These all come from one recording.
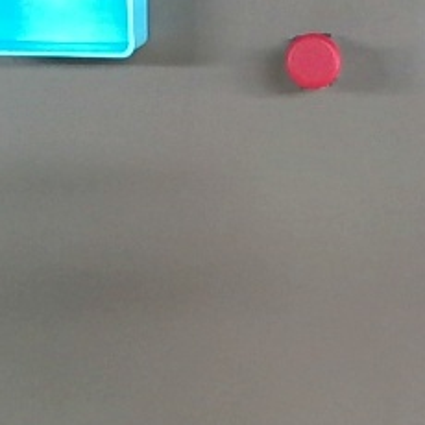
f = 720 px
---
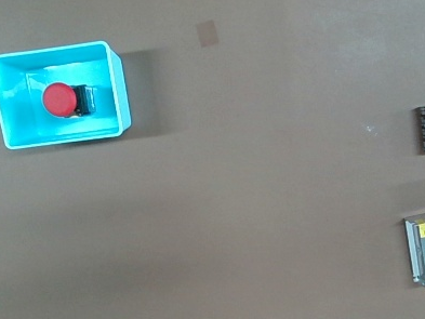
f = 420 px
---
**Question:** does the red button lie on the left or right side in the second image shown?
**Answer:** Left.

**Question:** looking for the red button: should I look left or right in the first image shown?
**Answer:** Right.

